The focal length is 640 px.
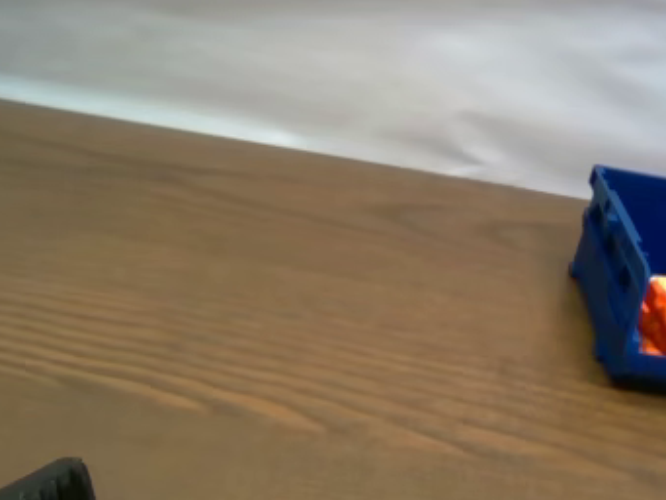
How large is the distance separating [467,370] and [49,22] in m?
0.512

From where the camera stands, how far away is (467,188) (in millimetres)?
597

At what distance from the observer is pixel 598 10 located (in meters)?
0.512

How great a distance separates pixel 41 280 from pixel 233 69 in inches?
11.18

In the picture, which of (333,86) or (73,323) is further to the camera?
(333,86)

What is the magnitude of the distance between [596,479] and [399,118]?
0.382 m

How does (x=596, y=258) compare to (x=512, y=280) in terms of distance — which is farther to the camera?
(x=512, y=280)

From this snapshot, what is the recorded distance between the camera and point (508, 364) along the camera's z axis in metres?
0.379

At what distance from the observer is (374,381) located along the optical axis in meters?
0.356

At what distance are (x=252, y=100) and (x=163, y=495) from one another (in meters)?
0.418

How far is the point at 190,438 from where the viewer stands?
31.2cm

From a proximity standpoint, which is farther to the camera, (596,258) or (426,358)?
(596,258)

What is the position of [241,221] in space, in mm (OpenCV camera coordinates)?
(-70, -22, 500)

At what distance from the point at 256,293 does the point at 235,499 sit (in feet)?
0.527

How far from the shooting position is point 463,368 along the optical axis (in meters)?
0.372

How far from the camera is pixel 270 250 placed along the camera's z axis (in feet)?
1.531

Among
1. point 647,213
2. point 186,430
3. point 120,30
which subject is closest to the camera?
point 186,430

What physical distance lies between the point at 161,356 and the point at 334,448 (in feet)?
0.376

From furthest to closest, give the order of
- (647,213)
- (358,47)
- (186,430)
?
(358,47), (647,213), (186,430)

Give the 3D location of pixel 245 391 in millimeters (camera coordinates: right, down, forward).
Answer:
(-46, 76, 342)

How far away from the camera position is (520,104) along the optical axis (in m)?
0.564

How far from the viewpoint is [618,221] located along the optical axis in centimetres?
38.7

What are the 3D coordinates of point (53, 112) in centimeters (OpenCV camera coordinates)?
(-27.2, -13.5, 65.1)
